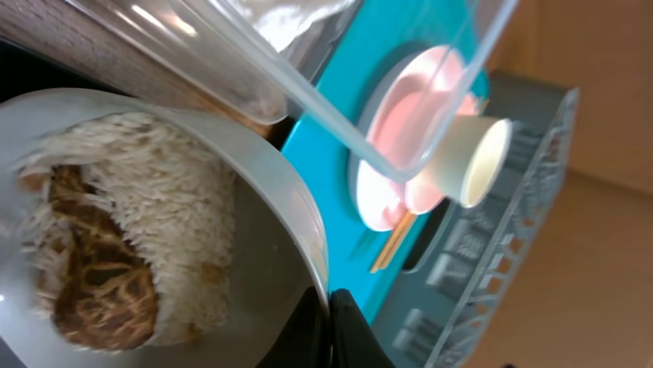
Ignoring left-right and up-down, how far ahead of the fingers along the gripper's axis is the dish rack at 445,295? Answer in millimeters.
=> ~256 mm.
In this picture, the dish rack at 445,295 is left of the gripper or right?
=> Right.
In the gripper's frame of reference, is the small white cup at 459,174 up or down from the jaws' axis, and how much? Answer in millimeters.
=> 31 mm down.
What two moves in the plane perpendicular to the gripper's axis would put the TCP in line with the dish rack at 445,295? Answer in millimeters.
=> 156 mm right, then 250 mm down.
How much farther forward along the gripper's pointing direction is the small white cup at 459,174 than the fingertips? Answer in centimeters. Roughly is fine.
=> ~16 cm.
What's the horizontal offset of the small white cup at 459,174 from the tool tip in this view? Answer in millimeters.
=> 101 mm right.
